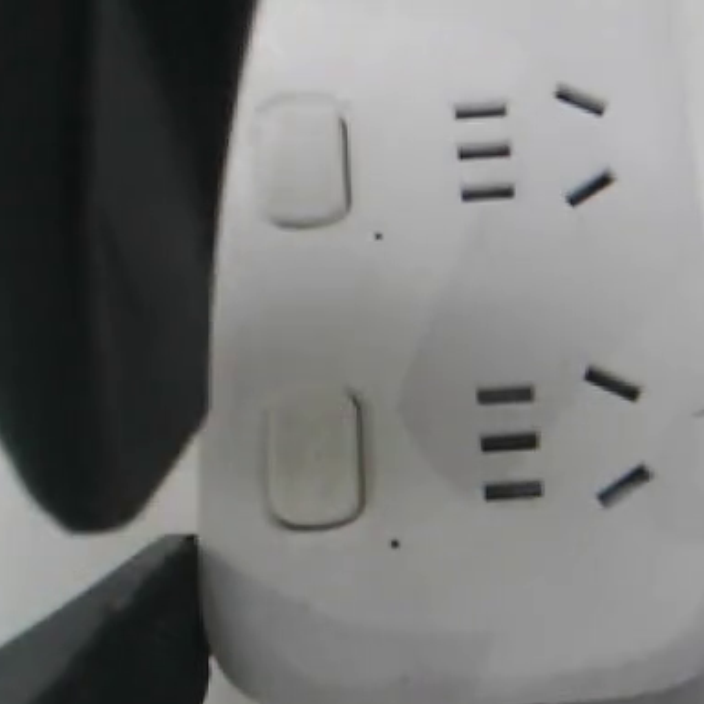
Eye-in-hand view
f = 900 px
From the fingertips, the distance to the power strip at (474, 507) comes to 20 millimetres.
